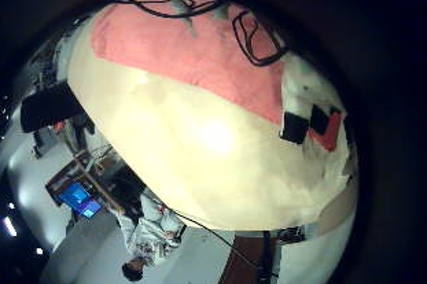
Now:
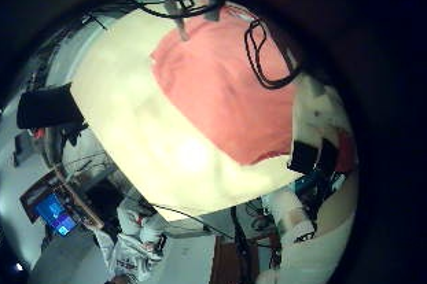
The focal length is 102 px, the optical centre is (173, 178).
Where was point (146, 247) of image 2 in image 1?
[166, 234]
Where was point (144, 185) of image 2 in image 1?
[160, 190]
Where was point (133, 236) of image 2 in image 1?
[155, 222]
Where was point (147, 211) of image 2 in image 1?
hidden
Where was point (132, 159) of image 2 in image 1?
[142, 160]
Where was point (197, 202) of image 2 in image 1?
[224, 219]
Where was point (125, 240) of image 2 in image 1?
[146, 225]
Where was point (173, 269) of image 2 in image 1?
[189, 255]
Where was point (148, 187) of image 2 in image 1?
[165, 192]
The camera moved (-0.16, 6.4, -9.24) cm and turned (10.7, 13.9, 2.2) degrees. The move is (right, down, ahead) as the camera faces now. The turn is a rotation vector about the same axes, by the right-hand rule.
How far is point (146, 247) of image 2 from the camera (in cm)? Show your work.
Same point in image 1: (166, 234)
Lens distortion: too large to triangulate
Depth ≈ 92.6 cm
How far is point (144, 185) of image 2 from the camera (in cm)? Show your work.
Same point in image 1: (160, 190)
Lens distortion: small
Without the rotation = (160, 190) rotated by (-10.7, -13.9, -2.2) degrees = (133, 213)
Parallax in y = 213 - 185 = 28 px
Pixels from centre = 213 - 178 = 35 px
Depth = (focal length · move down - pixels from centre · move ahead) / parallax = (102 · 6.4 - 35 · (-9.24)) / 28 = (652.8 - (-323.4)) / 28 = 976.2 / 28 = 34.9 cm
